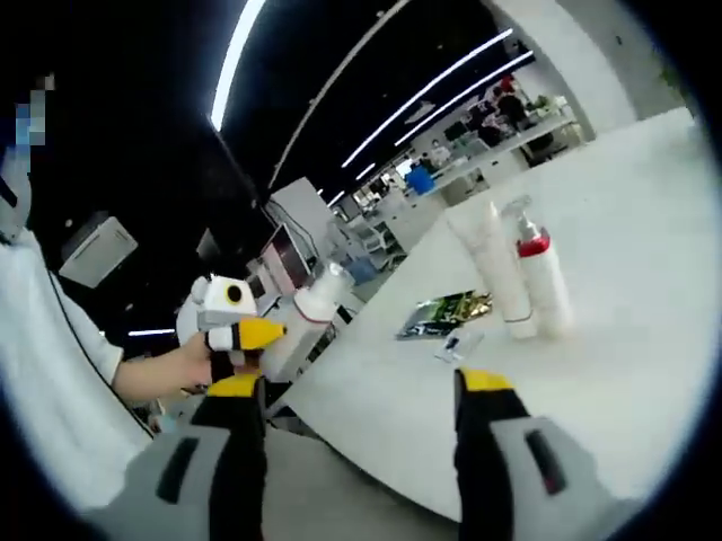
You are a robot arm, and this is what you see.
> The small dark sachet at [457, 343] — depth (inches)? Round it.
~13 inches
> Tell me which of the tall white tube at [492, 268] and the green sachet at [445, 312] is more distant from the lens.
the green sachet
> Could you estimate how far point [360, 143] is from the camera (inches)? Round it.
~189 inches
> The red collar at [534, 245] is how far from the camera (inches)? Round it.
~7 inches
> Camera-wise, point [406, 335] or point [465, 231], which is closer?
point [465, 231]
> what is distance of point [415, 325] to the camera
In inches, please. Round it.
~18 inches
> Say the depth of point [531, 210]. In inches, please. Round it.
~20 inches
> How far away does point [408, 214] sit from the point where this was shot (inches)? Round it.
~115 inches
